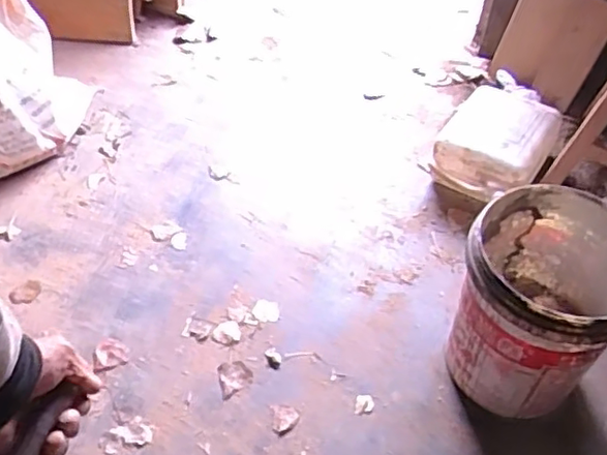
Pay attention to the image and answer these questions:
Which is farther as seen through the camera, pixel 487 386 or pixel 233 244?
pixel 233 244

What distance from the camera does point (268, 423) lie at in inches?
50.95

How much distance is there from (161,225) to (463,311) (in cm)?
80.4

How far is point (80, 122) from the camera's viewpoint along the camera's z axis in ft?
6.42

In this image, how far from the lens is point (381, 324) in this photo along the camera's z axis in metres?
1.47

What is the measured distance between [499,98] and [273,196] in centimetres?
70.8

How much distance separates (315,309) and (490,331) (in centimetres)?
43.6

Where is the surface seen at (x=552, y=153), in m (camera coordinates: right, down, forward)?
(0.683, -0.202, 1.810)

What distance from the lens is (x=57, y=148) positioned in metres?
1.80

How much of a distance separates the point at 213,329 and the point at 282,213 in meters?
0.43

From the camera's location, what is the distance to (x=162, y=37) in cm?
238.4

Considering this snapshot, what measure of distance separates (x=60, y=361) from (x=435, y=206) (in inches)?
53.31

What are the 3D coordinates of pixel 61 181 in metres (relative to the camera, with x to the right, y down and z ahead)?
(-0.664, -0.126, 1.812)

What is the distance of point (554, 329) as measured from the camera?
3.481 ft

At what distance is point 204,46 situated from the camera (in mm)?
2339

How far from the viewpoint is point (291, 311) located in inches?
57.99

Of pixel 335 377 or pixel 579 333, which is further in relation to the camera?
pixel 335 377

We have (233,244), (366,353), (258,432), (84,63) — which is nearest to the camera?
(258,432)

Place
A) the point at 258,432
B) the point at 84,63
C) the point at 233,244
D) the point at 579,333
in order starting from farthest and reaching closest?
1. the point at 84,63
2. the point at 233,244
3. the point at 258,432
4. the point at 579,333

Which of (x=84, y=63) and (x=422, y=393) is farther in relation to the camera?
(x=84, y=63)

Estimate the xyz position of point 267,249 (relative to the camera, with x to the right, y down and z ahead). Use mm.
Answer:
(-88, 54, 1602)

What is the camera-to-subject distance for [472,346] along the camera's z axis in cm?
125.9

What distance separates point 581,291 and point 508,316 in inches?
14.95
